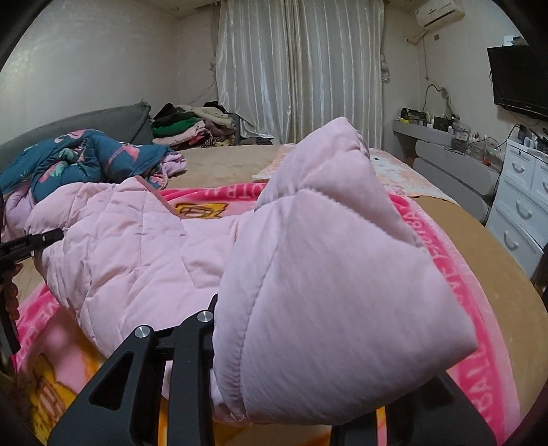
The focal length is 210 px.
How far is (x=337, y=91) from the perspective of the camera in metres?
2.12

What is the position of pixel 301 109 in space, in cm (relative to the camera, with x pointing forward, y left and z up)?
(227.0, -35.0, 140.8)

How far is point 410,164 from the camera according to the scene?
80.79 inches

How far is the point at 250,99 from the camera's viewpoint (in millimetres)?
2372

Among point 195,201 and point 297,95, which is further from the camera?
point 297,95

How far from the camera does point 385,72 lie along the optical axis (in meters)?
1.86

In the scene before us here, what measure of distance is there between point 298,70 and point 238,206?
7.686ft

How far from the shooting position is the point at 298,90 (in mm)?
2156

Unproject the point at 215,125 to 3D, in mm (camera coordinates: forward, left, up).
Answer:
(2065, 626, 1088)

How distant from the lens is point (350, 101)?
2169 mm

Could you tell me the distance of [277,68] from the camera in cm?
204.9

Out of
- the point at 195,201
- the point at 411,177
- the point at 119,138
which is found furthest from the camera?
the point at 119,138

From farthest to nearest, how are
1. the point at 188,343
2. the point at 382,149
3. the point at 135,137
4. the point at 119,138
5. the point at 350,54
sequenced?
the point at 382,149
the point at 350,54
the point at 135,137
the point at 119,138
the point at 188,343

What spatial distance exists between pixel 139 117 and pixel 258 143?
54.12 inches

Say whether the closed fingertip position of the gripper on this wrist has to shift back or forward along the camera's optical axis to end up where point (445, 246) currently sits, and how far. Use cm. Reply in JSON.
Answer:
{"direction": "forward", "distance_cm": 20.9}

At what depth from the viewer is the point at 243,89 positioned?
228.7 cm

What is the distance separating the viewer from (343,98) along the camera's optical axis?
216.3 centimetres

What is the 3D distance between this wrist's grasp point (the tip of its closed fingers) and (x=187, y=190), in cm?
61.9

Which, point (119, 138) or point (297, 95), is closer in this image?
point (119, 138)

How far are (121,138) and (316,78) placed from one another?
2.24 meters

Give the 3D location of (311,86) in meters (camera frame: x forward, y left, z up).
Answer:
(2.126, -0.479, 1.687)

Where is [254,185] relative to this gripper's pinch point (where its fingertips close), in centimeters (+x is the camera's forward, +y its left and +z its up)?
(48.3, 5.3, 15.3)

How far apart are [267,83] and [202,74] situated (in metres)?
0.95

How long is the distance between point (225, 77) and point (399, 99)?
2.29m

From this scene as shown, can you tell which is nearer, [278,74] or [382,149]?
[278,74]

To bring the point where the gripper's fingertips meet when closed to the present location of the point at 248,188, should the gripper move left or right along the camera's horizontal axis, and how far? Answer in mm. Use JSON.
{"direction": "left", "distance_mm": 71}

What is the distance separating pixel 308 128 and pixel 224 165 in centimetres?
174.0
